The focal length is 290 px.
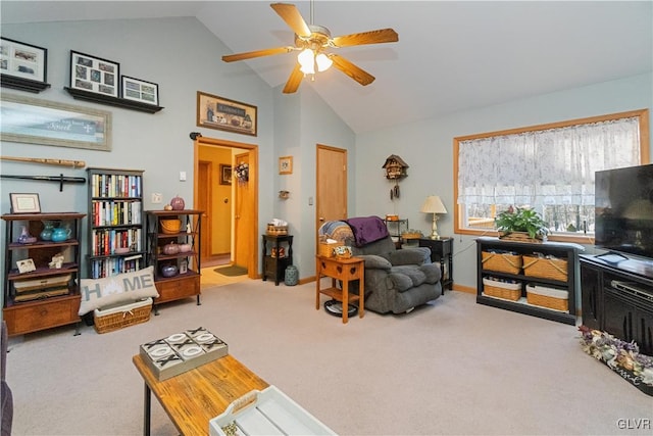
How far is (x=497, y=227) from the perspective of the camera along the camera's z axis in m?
3.52

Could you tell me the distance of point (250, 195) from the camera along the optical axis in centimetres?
484

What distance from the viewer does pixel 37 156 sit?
2846 millimetres

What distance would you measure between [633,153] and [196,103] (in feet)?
16.4

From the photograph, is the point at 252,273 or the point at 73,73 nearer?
the point at 73,73

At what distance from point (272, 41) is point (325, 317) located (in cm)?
357

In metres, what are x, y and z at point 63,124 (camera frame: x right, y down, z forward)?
(-2.66, -0.95, 2.97)

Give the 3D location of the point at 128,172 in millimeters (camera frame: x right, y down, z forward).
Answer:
(-2123, -491, 3135)

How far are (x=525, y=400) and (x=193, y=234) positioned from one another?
3436 mm

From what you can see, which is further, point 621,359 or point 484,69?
point 484,69

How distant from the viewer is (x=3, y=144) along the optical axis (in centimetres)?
269

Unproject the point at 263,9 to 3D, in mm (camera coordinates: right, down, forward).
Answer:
(-729, -2420, 3406)

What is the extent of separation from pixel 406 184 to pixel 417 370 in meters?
3.05

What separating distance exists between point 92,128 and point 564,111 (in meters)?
5.16

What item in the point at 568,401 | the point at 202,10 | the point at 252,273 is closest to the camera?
the point at 568,401

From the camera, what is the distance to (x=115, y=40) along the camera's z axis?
10.8 feet

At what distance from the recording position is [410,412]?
5.59 ft

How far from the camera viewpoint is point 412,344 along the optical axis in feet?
8.23

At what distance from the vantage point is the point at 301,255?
14.8 ft

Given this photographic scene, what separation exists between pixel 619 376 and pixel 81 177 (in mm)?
4979

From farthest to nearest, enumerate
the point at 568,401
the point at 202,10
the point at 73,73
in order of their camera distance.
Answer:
the point at 202,10, the point at 73,73, the point at 568,401

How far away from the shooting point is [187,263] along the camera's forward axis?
11.9 ft

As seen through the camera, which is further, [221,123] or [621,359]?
[221,123]
